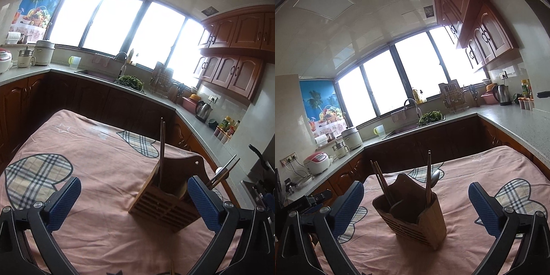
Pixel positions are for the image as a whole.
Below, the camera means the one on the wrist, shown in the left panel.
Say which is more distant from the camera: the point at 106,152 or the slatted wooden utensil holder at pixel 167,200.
The point at 106,152, I'd say.
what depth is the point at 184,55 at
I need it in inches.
The depth is 68.1 in.
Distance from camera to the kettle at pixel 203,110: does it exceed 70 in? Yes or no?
no
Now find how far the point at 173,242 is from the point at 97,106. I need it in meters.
I'd say 1.315 m.
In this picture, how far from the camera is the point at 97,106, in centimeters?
It's 130.9 cm away.
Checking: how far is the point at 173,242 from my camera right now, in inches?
About 9.4 in from the camera.
